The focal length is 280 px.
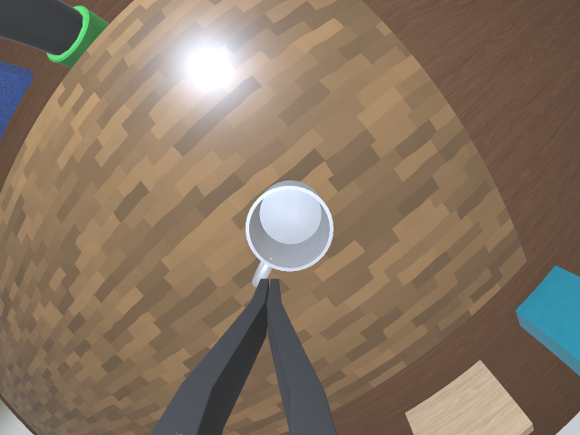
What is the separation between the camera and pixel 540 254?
112.6 centimetres

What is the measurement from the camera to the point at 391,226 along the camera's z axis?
0.30 meters

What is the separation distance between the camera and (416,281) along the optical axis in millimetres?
316

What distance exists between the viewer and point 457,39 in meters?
0.94

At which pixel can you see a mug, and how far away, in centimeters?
[288,228], 30.1 centimeters

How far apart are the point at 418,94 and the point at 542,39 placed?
168.9 cm

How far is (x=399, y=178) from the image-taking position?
0.29 metres

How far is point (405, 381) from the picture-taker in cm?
127.1

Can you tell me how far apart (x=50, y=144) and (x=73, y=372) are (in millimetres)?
416

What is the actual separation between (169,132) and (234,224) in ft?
0.42

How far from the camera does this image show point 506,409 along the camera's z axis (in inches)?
34.03

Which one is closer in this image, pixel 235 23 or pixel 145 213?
pixel 235 23

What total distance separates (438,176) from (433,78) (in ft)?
3.24

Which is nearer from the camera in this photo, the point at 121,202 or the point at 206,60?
the point at 206,60

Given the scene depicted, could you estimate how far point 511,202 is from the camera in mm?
1077

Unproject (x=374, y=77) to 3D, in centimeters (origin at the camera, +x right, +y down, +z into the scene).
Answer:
(9.3, -15.4, 27.2)

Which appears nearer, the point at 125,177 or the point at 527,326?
the point at 125,177

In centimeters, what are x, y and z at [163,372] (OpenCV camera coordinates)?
(-19.3, 23.7, 35.1)
